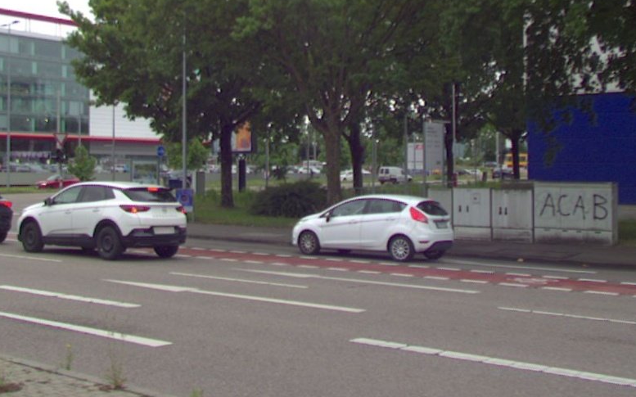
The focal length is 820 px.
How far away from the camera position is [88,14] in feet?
110

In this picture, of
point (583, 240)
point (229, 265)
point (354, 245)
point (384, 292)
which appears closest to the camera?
point (384, 292)

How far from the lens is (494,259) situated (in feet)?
65.7

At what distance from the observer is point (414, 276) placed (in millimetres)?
15156

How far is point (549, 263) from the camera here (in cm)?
1934

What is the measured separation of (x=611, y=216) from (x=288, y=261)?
8768mm

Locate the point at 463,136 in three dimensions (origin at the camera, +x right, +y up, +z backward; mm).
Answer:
(9853, 4218, -57061)

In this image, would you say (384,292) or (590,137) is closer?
(384,292)

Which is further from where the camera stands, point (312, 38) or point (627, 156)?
point (627, 156)

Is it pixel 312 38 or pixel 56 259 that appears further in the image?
pixel 312 38

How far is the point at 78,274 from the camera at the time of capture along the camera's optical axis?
45.4ft

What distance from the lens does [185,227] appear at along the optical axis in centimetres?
1731

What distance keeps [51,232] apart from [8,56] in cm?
4490

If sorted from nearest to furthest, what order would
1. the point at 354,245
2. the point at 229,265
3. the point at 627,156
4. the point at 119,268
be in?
the point at 119,268 < the point at 229,265 < the point at 354,245 < the point at 627,156

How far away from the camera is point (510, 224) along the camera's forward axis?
909 inches

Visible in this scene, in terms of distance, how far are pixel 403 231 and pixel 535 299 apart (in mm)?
6473

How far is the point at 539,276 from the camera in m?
15.9

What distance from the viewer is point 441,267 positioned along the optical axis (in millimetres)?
17443

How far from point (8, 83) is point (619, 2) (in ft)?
154

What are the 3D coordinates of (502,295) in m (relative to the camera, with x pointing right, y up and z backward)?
(2.68, -1.37, -12.46)

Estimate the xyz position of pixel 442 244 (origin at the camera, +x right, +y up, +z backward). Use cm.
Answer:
(257, -92, -1760)

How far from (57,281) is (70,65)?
25973 millimetres

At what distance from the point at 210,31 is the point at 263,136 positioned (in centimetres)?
1806
